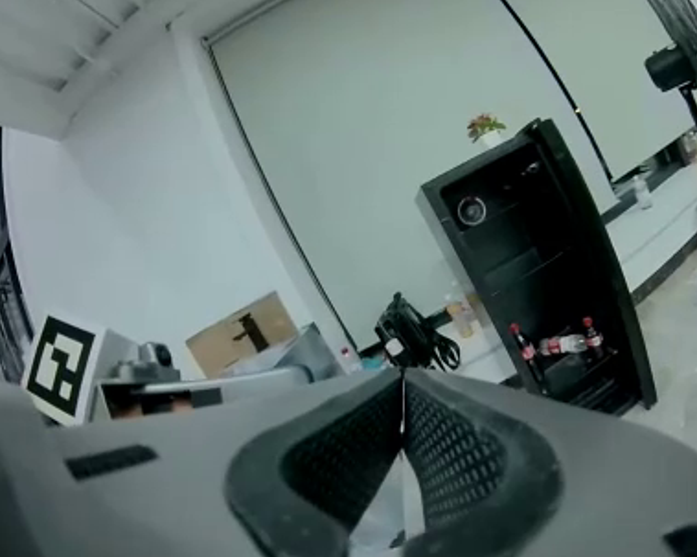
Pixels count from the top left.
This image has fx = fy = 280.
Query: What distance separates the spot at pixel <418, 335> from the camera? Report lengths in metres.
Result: It's roughly 1.173m from the lens.
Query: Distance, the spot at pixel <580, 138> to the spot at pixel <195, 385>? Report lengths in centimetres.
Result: Estimated: 183.3cm.
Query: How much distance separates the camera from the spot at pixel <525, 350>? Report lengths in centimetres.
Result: 80.4cm.
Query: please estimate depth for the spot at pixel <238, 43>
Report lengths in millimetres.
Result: Roughly 1339mm from the viewpoint.
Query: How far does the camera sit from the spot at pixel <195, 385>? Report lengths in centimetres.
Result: About 16.0cm from the camera.
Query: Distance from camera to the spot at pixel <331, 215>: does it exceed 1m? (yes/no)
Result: Yes
